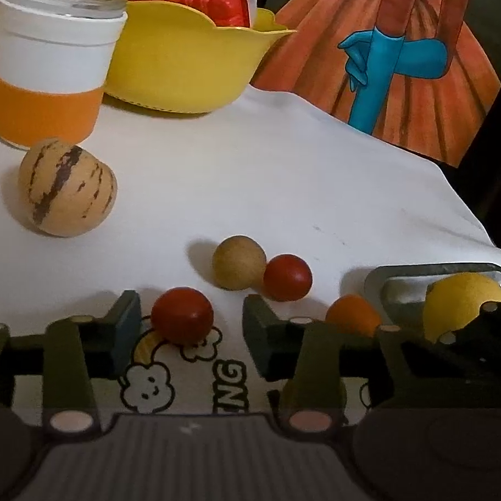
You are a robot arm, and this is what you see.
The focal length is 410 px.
Looking at this photo's reflection in a mirror, which side of the picture is the orange-and-white jar seen at column 57, row 33 on, left or right? Answer in JSON. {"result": "right"}
A slot cut to match the width of the striped melon seen at column 70, row 191 is used for the red cherry tomato seen at column 182, row 316. Is the slot too wide or too narrow for it? Answer in JSON. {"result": "too wide"}
To centre the orange-and-white jar seen at column 57, row 33 in a zoomed-in view, which direction should the image itself be dragged, right or left? Answer in JSON. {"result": "right"}
Does the red cherry tomato seen at column 182, row 316 need a bigger clear spot on the shelf than the striped melon seen at column 70, row 191 before the robot sets it down? Answer in JSON. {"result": "no"}
If the picture were reflected across its vertical centre line, is the red cherry tomato seen at column 182, row 316 then to the right or left of the striped melon seen at column 70, row 191? Answer in JSON. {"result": "left"}
If the red cherry tomato seen at column 182, row 316 were pushed sideways until it fit snugly against the striped melon seen at column 70, row 191, which way would it travel in the photo, right or left? Answer in JSON. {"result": "left"}
